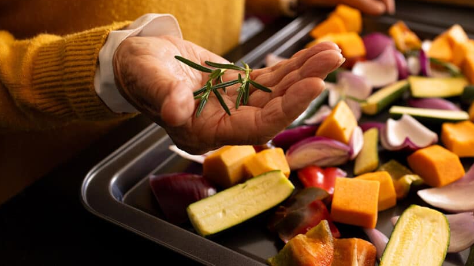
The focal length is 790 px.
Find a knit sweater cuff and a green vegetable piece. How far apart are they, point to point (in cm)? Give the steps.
Knit sweater cuff: pixel (71, 75), depth ≈ 56.2 cm
Green vegetable piece: pixel (239, 202), depth ≈ 59.3 cm
Difference in the image plane ≈ 15.2 cm
Depth difference = 59.3 − 56.2 = 3.1 cm
Straight-line distance = √(difference in the image plane² + depth difference²) = √(15.2² + 3.1²) = 15.5 cm
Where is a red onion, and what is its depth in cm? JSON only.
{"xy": [469, 191], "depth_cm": 62.2}
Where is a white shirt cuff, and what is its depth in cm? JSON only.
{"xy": [112, 44], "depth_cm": 55.4}
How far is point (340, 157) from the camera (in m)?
0.660
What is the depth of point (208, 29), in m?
0.790
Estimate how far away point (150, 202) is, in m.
0.625
